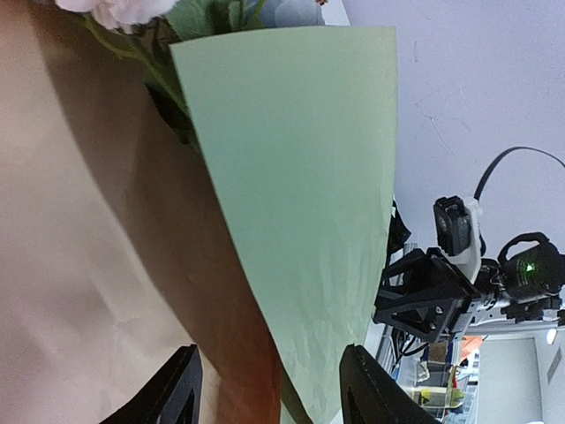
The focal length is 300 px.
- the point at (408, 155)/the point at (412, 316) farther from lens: point at (408, 155)
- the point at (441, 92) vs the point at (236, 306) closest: point at (236, 306)
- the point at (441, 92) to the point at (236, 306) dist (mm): 568
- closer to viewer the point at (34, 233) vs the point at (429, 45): point at (34, 233)
